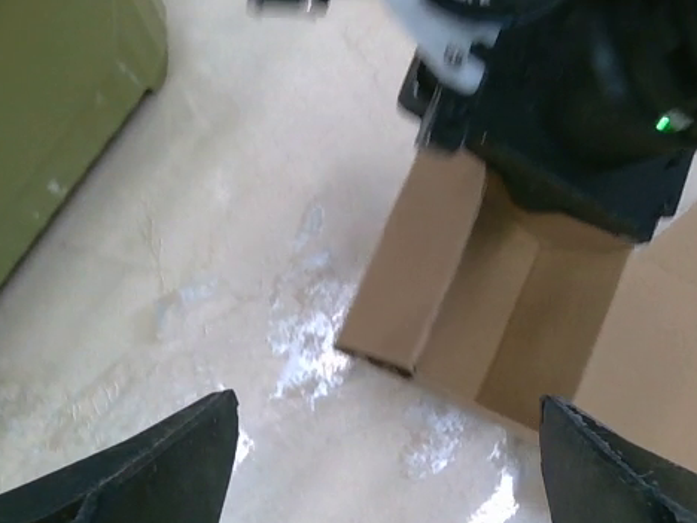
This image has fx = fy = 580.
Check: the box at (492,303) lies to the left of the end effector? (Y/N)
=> N.
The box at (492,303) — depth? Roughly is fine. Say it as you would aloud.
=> Thirty-three centimetres.
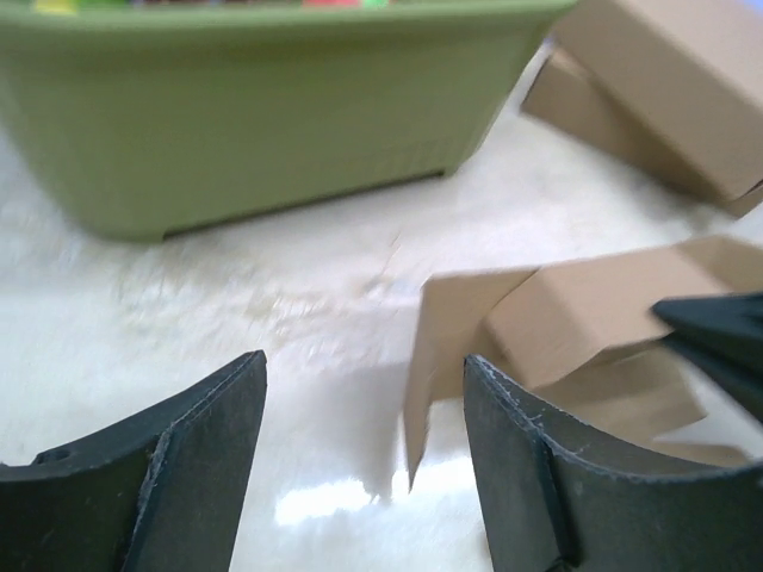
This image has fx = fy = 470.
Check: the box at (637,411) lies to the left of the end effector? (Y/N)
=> N.
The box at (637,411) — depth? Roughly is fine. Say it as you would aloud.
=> Thirty-three centimetres.
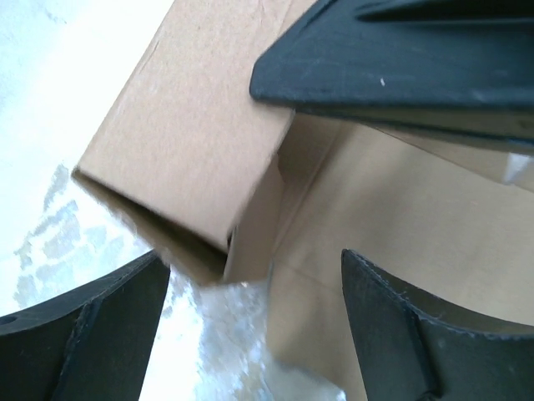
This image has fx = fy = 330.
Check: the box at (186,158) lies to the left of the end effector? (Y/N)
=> Y.
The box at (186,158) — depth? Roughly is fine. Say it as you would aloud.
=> Ten centimetres.
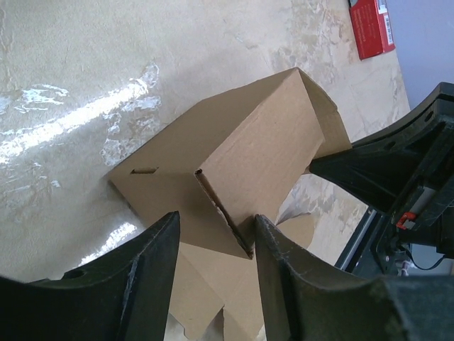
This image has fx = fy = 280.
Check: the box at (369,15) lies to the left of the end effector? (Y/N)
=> N.
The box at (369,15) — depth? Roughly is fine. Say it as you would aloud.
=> Forty-two centimetres.
